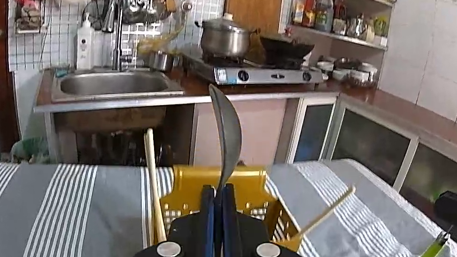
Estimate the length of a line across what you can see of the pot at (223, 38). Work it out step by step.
Real span ≈ 22.7 cm
Opposite edges: (202, 31), (250, 39)
Span in pixels = √((250 - 202)² + (39 - 31)²) = 49 px
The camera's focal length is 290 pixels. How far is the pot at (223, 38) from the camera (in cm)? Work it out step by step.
Distance from the camera = focal length · real span / span in pixels = 290 · 22.7 / 49 = 134.3 cm
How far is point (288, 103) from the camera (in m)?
1.464
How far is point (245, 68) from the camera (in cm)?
129.2
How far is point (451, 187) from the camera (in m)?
1.022
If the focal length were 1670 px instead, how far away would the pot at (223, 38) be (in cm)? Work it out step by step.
Distance from the camera = focal length · real span / span in pixels = 1670 · 22.7 / 49 = 773.7 cm
